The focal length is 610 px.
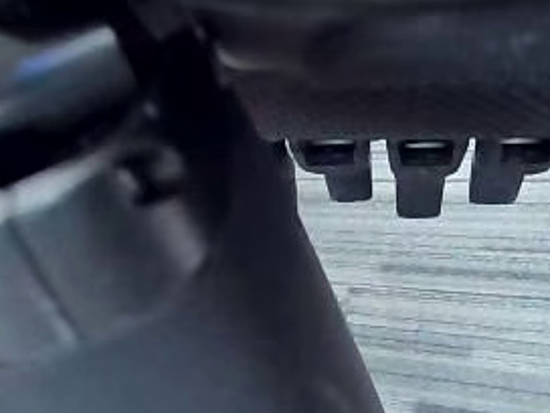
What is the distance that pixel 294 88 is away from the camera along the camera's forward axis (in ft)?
0.208

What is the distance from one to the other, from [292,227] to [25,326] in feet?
0.077

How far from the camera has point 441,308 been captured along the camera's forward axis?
60.9 cm

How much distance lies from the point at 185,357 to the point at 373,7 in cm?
3.2

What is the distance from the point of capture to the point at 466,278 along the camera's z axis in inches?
23.83

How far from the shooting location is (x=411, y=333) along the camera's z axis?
24.39 inches

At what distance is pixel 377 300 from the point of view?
0.650m

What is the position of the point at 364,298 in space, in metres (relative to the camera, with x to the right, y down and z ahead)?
(0.098, 0.099, 0.658)

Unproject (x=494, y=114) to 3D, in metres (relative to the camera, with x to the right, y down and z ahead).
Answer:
(0.025, -0.011, 0.070)

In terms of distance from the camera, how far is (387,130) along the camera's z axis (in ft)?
0.249

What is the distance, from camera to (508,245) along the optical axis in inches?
23.31

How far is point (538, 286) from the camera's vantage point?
1.854 feet

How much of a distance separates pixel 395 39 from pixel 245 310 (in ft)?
0.086

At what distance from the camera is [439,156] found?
10.8cm

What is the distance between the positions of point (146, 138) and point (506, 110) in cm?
4.0

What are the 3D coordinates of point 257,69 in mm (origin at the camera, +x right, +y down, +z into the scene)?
(-1, -12, 59)

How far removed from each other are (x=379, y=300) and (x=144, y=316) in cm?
61.9

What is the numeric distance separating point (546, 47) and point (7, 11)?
44mm
